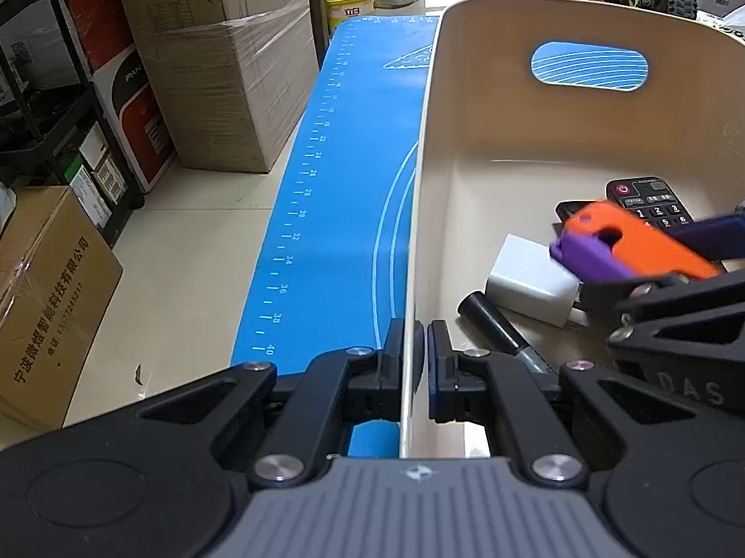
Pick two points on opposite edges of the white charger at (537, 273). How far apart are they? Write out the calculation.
Real size ≈ 3.9 cm
Edge pixels: (523, 315), (547, 245)
Size in pixels = √((547 - 523)² + (315 - 245)²) = 74 px
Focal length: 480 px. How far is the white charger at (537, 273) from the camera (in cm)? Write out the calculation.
Depth = focal length · real size / size in pixels = 480 · 3.9 / 74 = 25.3 cm
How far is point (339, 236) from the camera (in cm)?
29.2
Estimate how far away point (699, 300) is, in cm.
10.1
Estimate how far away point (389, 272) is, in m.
0.274
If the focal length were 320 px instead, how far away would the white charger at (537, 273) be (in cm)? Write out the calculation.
Depth = focal length · real size / size in pixels = 320 · 3.9 / 74 = 16.9 cm
